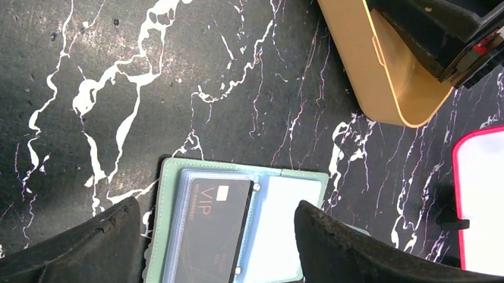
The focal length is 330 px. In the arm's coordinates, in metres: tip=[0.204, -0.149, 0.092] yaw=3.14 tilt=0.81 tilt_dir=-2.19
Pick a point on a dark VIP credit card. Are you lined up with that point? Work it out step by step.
Dark VIP credit card: at (218, 196)
Where the gripper would land if lowered vertically: (154, 170)
Offset right in the picture ≈ 0.041 m
Offset up in the picture ≈ -0.022 m
Picture right, in the arm's axes = (cos(yaw), sin(yaw)) = (cos(3.14), sin(3.14)) = (-1.000, 0.002)
Picture up, in the arm's axes = (-sin(yaw), cos(yaw)) = (-0.002, -1.000)
Move = offset right × picture right + offset up × picture up = 0.041 × (-1.000, 0.002) + (-0.022) × (-0.002, -1.000) = (-0.041, 0.022) m
Goal = tip + move = (0.204, -0.149) + (-0.041, 0.022) = (0.163, -0.127) m
Distance to move = √((-0.041)² + 0.022²) = 0.047 m
Lined up (within 0.02 m)? 0.047 ≥ 0.02, so no
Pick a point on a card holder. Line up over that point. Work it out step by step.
Card holder: at (221, 248)
Where the gripper would land if lowered vertically: (154, 170)
Offset right in the picture ≈ 0.044 m
Offset up in the picture ≈ -0.063 m
Picture right, in the arm's axes = (cos(yaw), sin(yaw)) = (cos(3.14), sin(3.14)) = (-1.000, 0.002)
Picture up, in the arm's axes = (-sin(yaw), cos(yaw)) = (-0.002, -1.000)
Move = offset right × picture right + offset up × picture up = 0.044 × (-1.000, 0.002) + (-0.063) × (-0.002, -1.000) = (-0.044, 0.063) m
Goal = tip + move = (0.204, -0.149) + (-0.044, 0.063) = (0.160, -0.086) m
Distance to move = √((-0.044)² + 0.063²) = 0.077 m
Lined up to begin with (within 0.02 m)? 0.077 ≥ 0.02, so no
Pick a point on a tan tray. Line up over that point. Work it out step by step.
Tan tray: at (391, 98)
Where the gripper would land if lowered vertically: (154, 170)
Offset right in the picture ≈ 0.179 m
Offset up in the picture ≈ 0.044 m
Picture right, in the arm's axes = (cos(yaw), sin(yaw)) = (cos(3.14), sin(3.14)) = (-1.000, 0.002)
Picture up, in the arm's axes = (-sin(yaw), cos(yaw)) = (-0.002, -1.000)
Move = offset right × picture right + offset up × picture up = 0.179 × (-1.000, 0.002) + 0.044 × (-0.002, -1.000) = (-0.179, -0.044) m
Goal = tip + move = (0.204, -0.149) + (-0.179, -0.044) = (0.025, -0.193) m
Distance to move = √((-0.179)² + (-0.044)²) = 0.184 m
Lined up to begin with (within 0.02 m)? 0.184 ≥ 0.02, so no
